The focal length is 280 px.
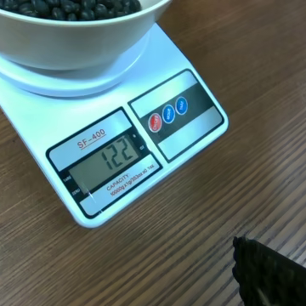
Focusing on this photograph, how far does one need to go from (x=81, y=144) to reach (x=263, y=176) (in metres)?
0.165

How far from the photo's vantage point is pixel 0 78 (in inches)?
7.21

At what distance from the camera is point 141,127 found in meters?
0.211

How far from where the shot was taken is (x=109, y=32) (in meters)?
0.135

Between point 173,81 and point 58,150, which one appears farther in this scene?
point 173,81

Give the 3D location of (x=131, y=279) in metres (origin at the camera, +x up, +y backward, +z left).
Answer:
(-0.089, -0.194, 0.016)

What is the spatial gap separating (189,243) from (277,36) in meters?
0.253

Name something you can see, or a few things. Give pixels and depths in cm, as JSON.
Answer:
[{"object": "bowl", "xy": [53, 35], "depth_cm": 12.4}, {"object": "scale", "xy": [120, 162], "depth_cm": 19.8}]

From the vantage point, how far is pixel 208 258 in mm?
218

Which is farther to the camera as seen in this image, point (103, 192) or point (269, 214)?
point (269, 214)

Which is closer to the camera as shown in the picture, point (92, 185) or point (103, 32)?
point (103, 32)

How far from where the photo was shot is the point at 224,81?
28.2 centimetres

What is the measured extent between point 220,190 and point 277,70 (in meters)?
0.154

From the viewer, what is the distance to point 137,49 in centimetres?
21.1

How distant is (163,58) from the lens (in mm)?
234

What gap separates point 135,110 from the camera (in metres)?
0.212

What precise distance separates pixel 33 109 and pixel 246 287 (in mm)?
162

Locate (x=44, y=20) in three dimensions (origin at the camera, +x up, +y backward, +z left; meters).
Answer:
(0.058, -0.115, 0.047)
